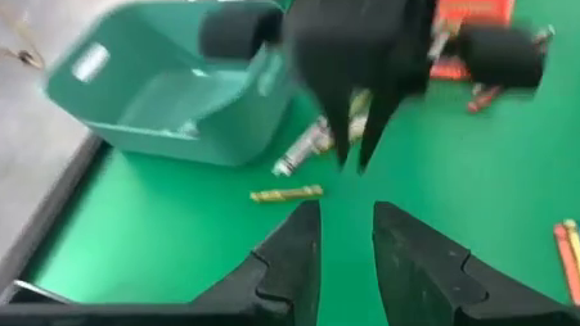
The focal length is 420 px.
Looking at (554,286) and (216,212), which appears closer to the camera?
(554,286)

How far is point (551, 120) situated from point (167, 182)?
1.440ft

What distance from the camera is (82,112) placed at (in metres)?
0.537

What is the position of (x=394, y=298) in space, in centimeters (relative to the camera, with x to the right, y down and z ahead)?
(2.1, 2.8, 8.6)

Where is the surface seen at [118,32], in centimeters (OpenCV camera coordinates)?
(-23.6, -18.1, 57.9)

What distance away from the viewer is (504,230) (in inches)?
14.60

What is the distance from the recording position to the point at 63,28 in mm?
2728

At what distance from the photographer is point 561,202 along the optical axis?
14.60 inches

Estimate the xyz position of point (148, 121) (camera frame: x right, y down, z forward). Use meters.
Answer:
(-0.197, -0.059, 0.589)

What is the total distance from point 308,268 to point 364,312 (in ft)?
1.054

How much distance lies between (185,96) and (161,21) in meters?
0.109

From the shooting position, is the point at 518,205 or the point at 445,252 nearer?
the point at 445,252

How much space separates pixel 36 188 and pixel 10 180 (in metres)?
0.187

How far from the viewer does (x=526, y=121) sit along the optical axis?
0.429 meters

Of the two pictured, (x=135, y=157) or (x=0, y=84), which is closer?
(x=135, y=157)

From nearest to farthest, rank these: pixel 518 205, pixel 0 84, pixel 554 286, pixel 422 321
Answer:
pixel 422 321, pixel 554 286, pixel 518 205, pixel 0 84

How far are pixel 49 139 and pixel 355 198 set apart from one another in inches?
80.93

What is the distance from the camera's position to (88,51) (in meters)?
0.553

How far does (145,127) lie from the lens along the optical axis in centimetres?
58.2

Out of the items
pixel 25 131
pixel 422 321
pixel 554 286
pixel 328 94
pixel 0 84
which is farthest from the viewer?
pixel 0 84

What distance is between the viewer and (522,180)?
39.3cm

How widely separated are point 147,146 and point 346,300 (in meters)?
0.298

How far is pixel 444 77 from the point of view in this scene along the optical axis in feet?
1.625
